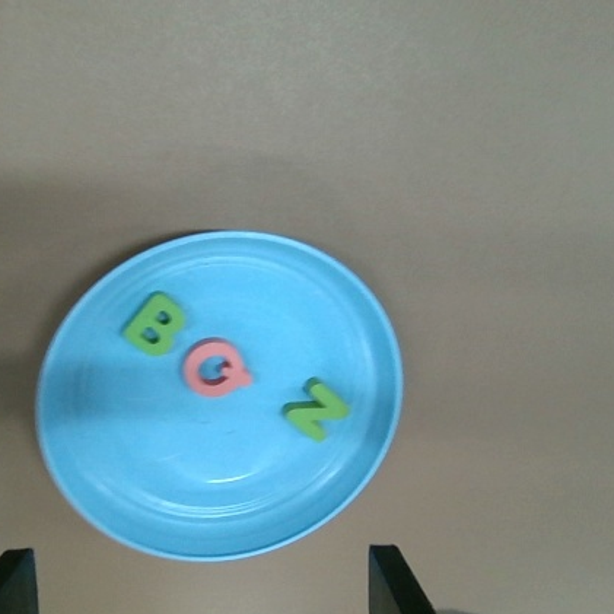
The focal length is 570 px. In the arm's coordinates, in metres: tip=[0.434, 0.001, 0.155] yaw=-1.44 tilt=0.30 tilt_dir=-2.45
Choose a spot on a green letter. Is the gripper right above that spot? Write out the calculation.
Green letter: pixel (156, 321)
Where the gripper would land: (169, 359)
Gap right in the picture ≈ -0.006 m
Gap up in the picture ≈ 0.024 m
Picture right, in the arm's axes = (cos(yaw), sin(yaw)) = (cos(-1.44), sin(-1.44)) = (0.130, -0.991)
Picture up, in the arm's axes = (-sin(yaw), cos(yaw)) = (0.991, 0.130)
Move = gap right × picture right + gap up × picture up = -0.006 × (0.130, -0.991) + 0.024 × (0.991, 0.130) = (0.023, 0.009) m
New position = tip + move = (0.434, 0.001) + (0.023, 0.009) = (0.457, 0.010) m
Length of the move = √(0.023² + 0.009²) = 0.025 m
Lined up (within 0.02 m)? 0.025 ≥ 0.02, so no
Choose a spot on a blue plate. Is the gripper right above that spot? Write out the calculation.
Blue plate: pixel (183, 473)
Where the gripper would land: (169, 359)
Gap right in the picture ≈ 0.004 m
Gap up in the picture ≈ -0.073 m
Picture right, in the arm's axes = (cos(yaw), sin(yaw)) = (cos(-1.44), sin(-1.44)) = (0.130, -0.991)
Picture up, in the arm's axes = (-sin(yaw), cos(yaw)) = (0.991, 0.130)
Move = gap right × picture right + gap up × picture up = 0.004 × (0.130, -0.991) + (-0.073) × (0.991, 0.130) = (-0.072, -0.013) m
New position = tip + move = (0.434, 0.001) + (-0.072, -0.013) = (0.362, -0.012) m
Length of the move = √((-0.072)² + (-0.013)²) = 0.073 m
Lined up (within 0.02 m)? 0.073 ≥ 0.02, so no
